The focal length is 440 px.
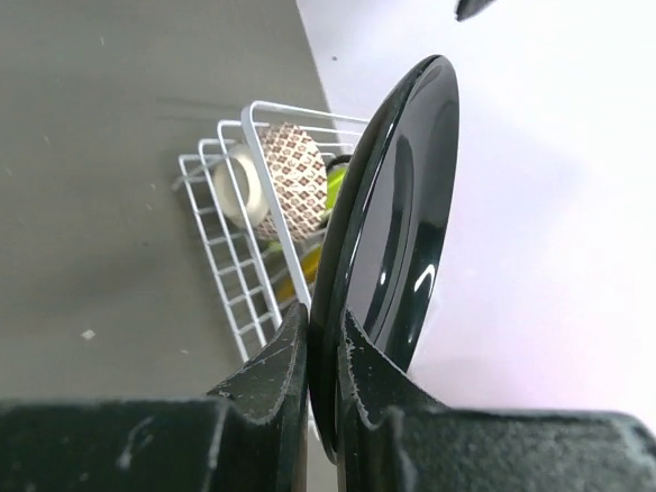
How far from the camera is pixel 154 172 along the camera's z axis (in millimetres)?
397

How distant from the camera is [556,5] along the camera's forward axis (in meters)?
0.64

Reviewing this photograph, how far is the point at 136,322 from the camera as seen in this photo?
1.130 ft

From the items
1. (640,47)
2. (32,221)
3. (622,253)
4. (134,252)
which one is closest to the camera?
(32,221)

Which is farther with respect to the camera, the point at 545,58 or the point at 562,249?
the point at 562,249

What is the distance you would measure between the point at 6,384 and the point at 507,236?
2.284ft

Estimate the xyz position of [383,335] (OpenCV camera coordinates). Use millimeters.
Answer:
(28, 45, 219)

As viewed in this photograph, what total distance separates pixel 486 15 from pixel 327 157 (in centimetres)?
33.0

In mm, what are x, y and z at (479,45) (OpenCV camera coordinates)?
(238, -316, 689)

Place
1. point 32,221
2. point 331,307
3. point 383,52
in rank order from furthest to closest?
point 383,52 > point 32,221 > point 331,307

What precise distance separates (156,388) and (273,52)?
510mm

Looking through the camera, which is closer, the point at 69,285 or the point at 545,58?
the point at 69,285

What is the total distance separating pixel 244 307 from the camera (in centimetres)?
46.2

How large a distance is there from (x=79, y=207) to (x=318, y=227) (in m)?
0.19

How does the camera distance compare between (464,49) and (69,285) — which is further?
(464,49)

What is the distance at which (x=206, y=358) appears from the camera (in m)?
0.40

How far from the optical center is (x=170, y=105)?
435mm

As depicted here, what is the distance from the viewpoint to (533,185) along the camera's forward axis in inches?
27.76

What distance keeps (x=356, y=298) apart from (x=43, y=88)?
0.29m

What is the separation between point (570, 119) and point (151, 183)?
60.8cm

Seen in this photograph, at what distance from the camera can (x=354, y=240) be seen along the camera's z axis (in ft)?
0.37

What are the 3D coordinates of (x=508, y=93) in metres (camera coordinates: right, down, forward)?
(0.285, -0.240, 0.689)

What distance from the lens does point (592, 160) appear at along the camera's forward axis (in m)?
0.66
